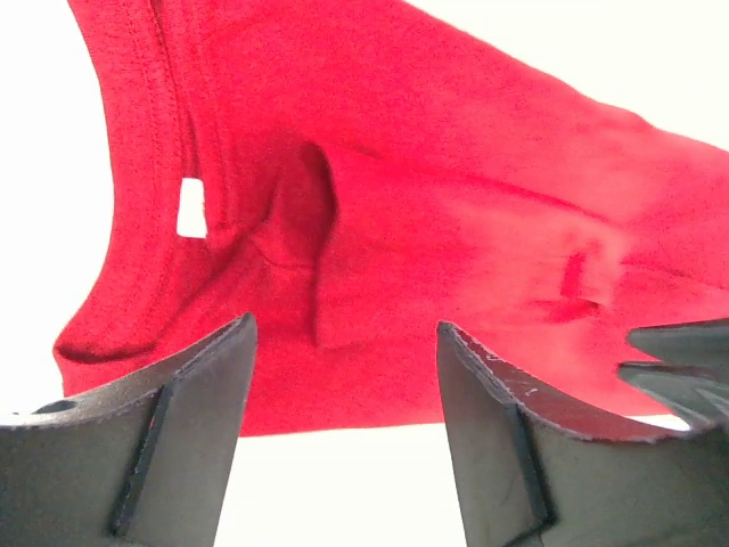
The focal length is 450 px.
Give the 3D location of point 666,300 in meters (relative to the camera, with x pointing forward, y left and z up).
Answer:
(0.313, -0.216, -0.017)

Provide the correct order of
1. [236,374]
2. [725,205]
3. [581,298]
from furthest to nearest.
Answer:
[725,205] > [581,298] > [236,374]

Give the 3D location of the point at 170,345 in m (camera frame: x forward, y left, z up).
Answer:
(0.206, 0.089, -0.032)

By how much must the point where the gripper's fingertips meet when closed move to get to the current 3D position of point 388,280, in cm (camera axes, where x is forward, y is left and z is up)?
(7.4, -1.9, 1.5)

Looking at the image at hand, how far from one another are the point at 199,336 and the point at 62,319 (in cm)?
5.7

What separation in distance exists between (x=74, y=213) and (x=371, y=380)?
6.28 inches

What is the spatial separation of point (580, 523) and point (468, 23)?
0.700ft

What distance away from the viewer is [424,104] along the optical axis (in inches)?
8.29

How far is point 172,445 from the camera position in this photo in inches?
3.39

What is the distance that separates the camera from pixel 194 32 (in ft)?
0.55

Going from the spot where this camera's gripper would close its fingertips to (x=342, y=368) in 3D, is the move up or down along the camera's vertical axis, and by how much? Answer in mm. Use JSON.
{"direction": "down", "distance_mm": 31}

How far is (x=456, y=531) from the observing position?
0.34m

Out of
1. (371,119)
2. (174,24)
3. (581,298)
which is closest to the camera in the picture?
(174,24)

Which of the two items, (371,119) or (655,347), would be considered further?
(655,347)

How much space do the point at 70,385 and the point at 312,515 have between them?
169 millimetres

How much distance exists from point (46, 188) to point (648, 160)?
0.32 metres

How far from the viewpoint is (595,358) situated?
1.026ft

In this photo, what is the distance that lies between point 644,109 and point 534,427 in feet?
0.90

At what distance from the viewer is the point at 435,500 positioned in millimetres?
320

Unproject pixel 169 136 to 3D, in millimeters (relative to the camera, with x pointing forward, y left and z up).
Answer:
(177, 77, 56)

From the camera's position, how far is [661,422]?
0.37m

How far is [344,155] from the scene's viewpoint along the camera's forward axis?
0.20m

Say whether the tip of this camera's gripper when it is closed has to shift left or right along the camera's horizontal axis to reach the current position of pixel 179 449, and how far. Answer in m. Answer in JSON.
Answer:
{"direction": "left", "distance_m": 0.031}

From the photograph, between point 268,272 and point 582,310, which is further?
point 582,310

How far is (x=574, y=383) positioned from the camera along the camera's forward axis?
0.32 m

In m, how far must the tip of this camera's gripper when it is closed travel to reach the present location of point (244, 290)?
0.07
